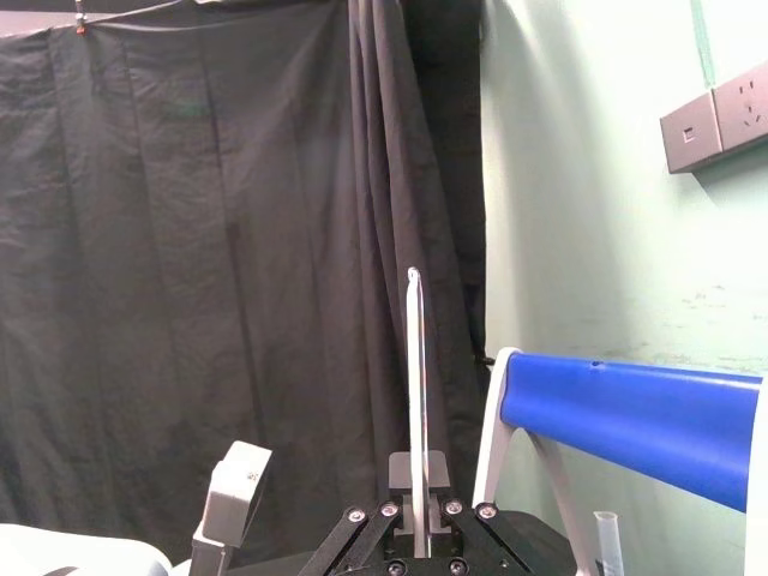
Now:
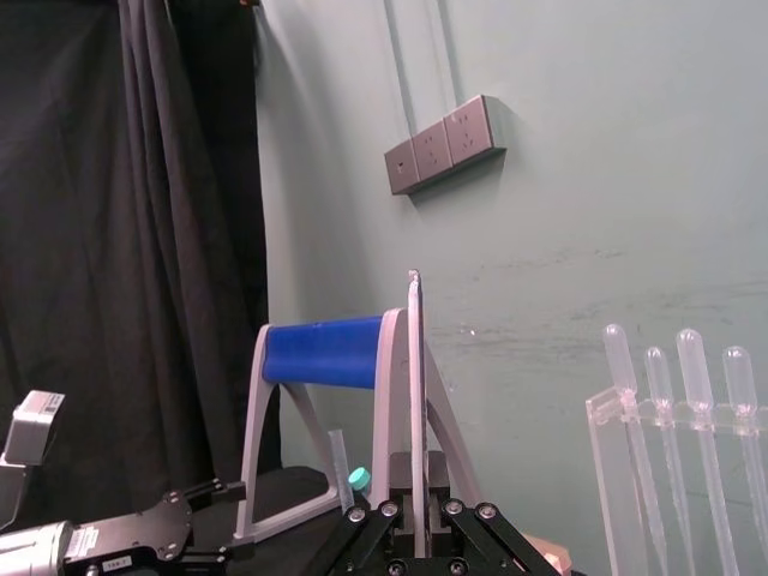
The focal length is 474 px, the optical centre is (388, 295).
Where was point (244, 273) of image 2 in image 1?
[461, 270]
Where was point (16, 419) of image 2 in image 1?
[214, 490]
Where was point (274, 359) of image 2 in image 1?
[518, 398]
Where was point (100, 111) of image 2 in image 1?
[327, 105]
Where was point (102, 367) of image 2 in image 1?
[320, 361]
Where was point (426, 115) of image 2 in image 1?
[739, 53]
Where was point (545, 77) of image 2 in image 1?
out of view
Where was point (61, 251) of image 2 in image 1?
[290, 245]
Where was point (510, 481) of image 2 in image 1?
out of view
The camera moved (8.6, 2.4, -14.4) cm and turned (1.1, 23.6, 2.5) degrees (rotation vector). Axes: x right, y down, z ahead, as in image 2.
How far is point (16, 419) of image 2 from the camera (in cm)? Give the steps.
In image 1: (214, 490)
Lens distortion: small
Without the rotation = (214, 490) rotated by (-1.1, -23.6, -2.5) degrees = (-56, 575)
Parallax in y = 575 - 419 = 156 px
Pixels from centre = 575 - 295 = 280 px
Depth = (focal length * move down - pixels from centre * move ahead) / parallax = (474 * 2.4 - 280 * (-14.4)) / 156 = (1137.6 - (-4032)) / 156 = 5169.6 / 156 = 33.1 cm
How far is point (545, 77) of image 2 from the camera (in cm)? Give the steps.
In image 1: out of view, so can't triangulate
Depth by eye ~ 68.7 cm
